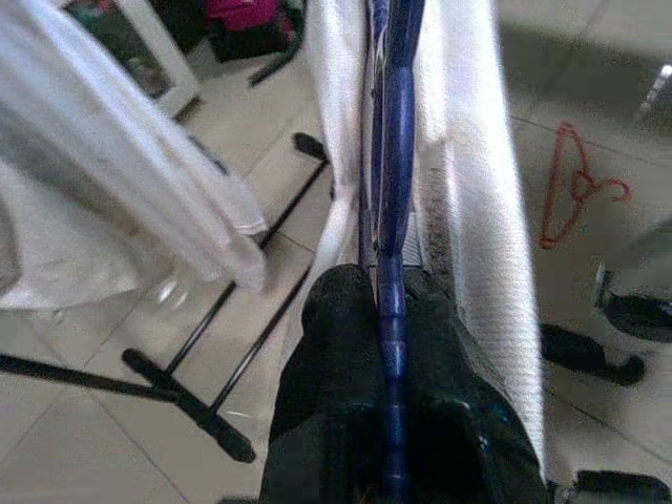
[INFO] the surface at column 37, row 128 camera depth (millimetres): 370
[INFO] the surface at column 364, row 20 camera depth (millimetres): 136
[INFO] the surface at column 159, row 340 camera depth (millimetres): 987
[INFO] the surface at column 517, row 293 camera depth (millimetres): 84
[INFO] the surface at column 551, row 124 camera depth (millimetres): 1014
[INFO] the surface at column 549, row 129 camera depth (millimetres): 1010
